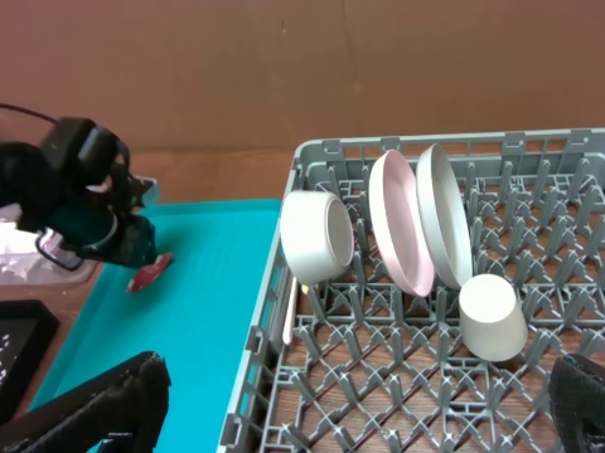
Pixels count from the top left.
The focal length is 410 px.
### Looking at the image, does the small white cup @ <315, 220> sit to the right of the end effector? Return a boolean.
false

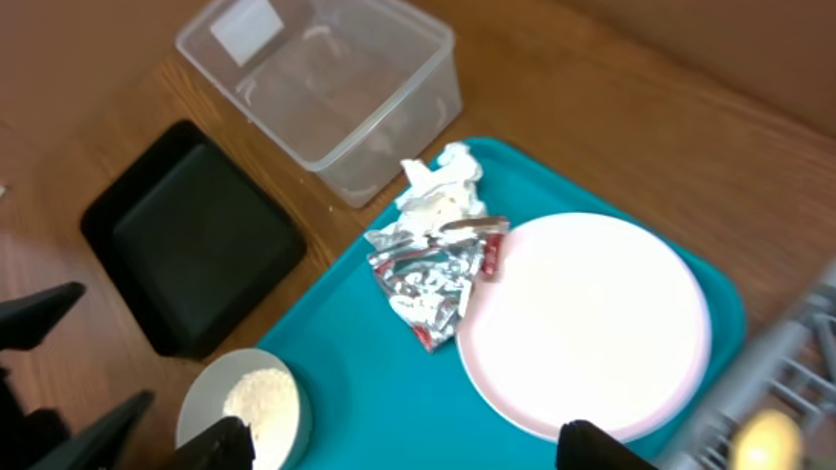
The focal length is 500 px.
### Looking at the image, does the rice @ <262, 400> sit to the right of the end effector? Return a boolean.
false

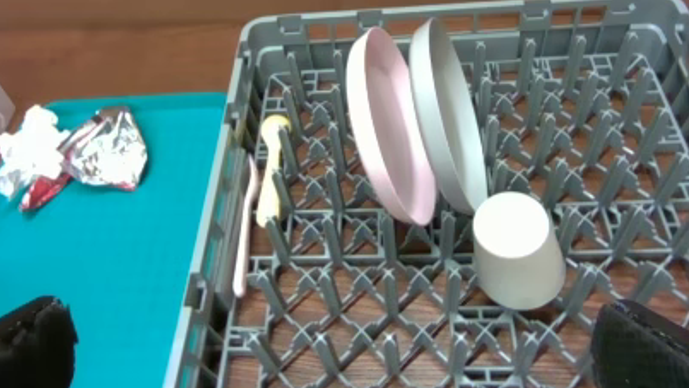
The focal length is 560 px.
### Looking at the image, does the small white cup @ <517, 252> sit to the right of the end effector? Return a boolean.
true

